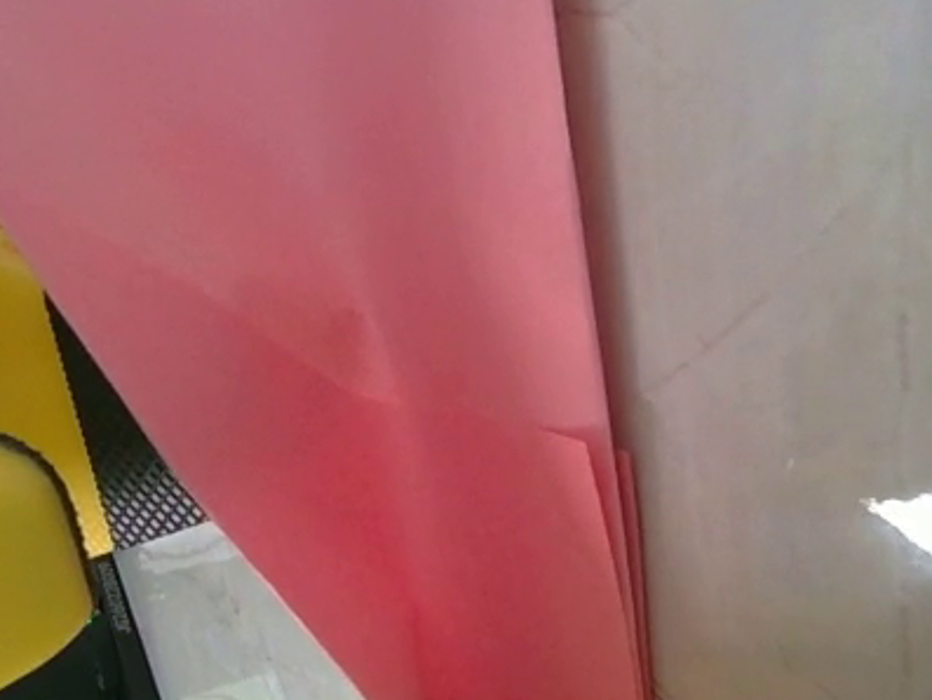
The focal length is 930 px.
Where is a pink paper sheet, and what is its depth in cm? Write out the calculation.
Pixel: (254, 104)
Edges: (99, 361), (587, 292)
Size in pixels = sqrt((587 - 99)^2 + (361 - 292)^2) = 493 px
True size ≈ 4.4 cm
Distance = focal length * true size / size in pixels = 930 * 4.4 / 493 = 8.3 cm
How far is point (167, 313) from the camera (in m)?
0.088
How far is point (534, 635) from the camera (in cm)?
8.7
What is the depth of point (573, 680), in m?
0.085
